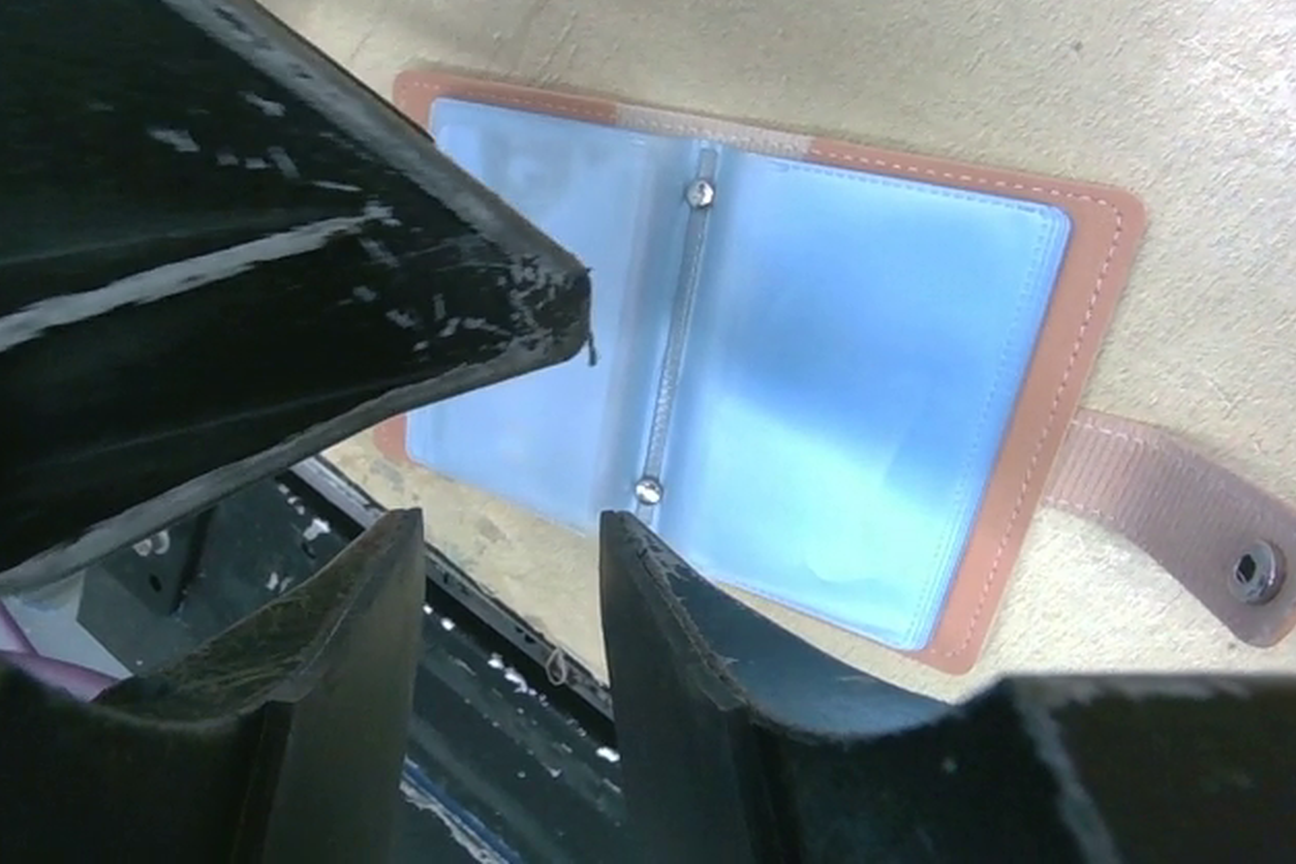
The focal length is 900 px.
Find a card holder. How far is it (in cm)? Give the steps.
Pixel: (924, 606)
Edge pixels: (811, 610), (892, 154)
Size in pixels = √((892 − 811)² + (610 − 154)²) = 463 px
Actual size ≈ 9.9 cm
Distance from the camera = focal length × actual size / size in pixels = 900 × 9.9 / 463 = 19.2 cm
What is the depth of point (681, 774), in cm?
7.3
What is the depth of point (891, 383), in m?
0.180
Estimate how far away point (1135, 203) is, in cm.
15.6
